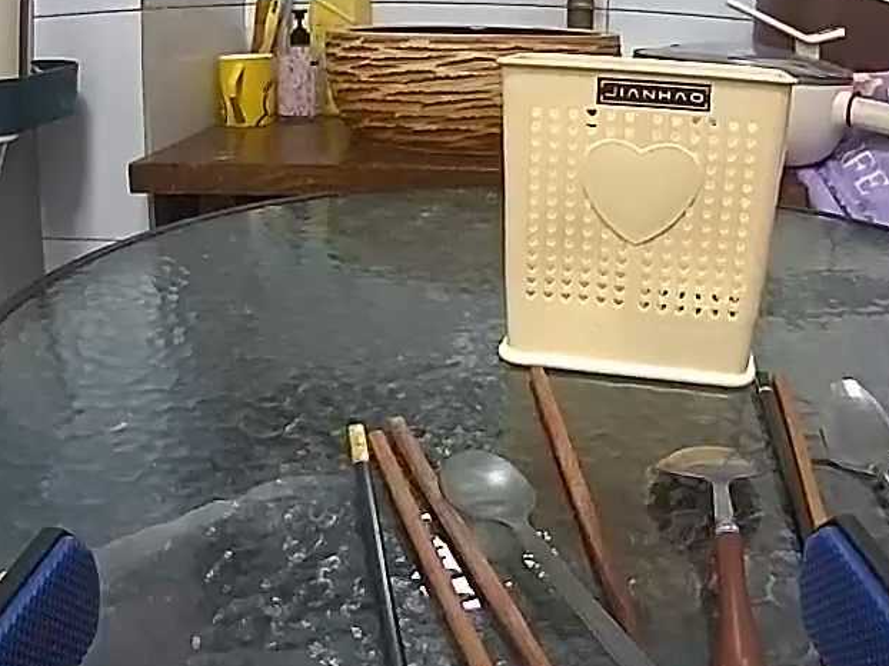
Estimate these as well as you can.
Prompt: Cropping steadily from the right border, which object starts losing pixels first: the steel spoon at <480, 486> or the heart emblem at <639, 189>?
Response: the heart emblem

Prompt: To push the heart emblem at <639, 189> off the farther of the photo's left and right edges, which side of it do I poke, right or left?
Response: right

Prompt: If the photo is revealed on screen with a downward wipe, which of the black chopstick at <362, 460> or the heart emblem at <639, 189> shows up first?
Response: the heart emblem

